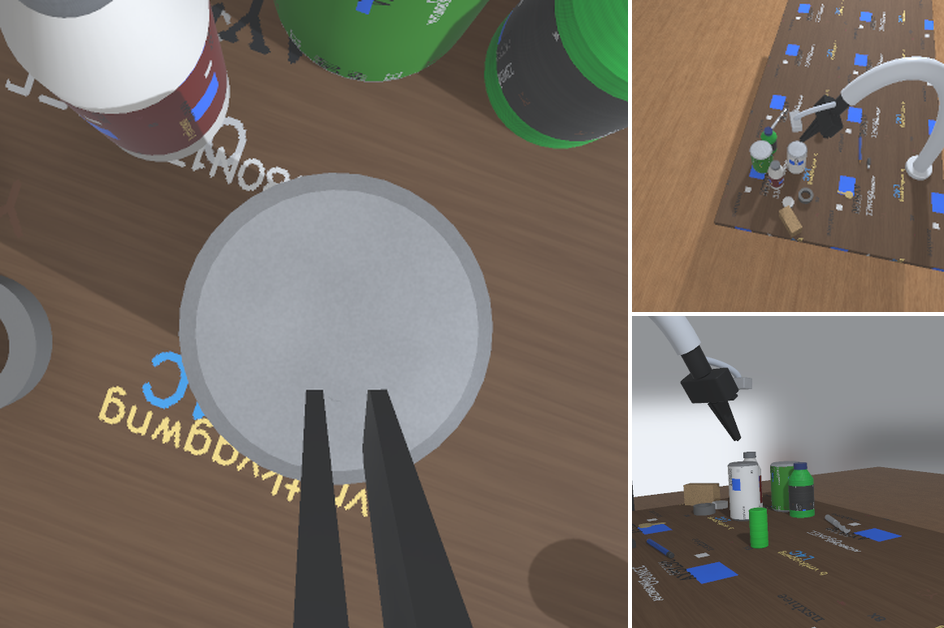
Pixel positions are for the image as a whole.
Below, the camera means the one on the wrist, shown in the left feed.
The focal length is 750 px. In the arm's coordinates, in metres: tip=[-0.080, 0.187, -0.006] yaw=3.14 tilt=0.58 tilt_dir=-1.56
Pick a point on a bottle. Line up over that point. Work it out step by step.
Bottle: pixel (127, 67)
Where the gripper would land: (322, 372)
Gap right in the image ≈ -0.042 m
Gap up in the image ≈ 0.069 m
Image right, in the arm's axes = (cos(yaw), sin(yaw)) = (cos(3.14), sin(3.14)) = (-1.000, 0.002)
Image up, in the arm's axes = (-sin(yaw), cos(yaw)) = (-0.002, -1.000)
Move = gap right · image right + gap up · image up = -0.042 · (-1.000, 0.002) + 0.069 · (-0.002, -1.000) = (0.042, -0.069) m
Target = tip + move = (-0.080, 0.187) + (0.042, -0.069) = (-0.038, 0.118) m
Length of the move = √(0.042² + (-0.069)²) = 0.081 m
Already lined up (within 0.02 m)? 0.081 ≥ 0.02, so no
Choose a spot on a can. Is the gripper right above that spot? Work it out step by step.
Can: pixel (334, 320)
Where the gripper would land: (322, 372)
Gap right in the image ≈ 0.003 m
Gap up in the image ≈ 0.011 m
Image right, in the arm's axes = (cos(yaw), sin(yaw)) = (cos(3.14), sin(3.14)) = (-1.000, 0.002)
Image up, in the arm's axes = (-sin(yaw), cos(yaw)) = (-0.002, -1.000)
Move = gap right · image right + gap up · image up = 0.003 · (-1.000, 0.002) + 0.011 · (-0.002, -1.000) = (-0.003, -0.011) m
Target = tip + move = (-0.080, 0.187) + (-0.003, -0.011) = (-0.083, 0.176) m
Length of the move = √((-0.003)² + (-0.011)²) = 0.011 m
Lined up (within 0.02 m)? 0.011 < 0.02, so yes
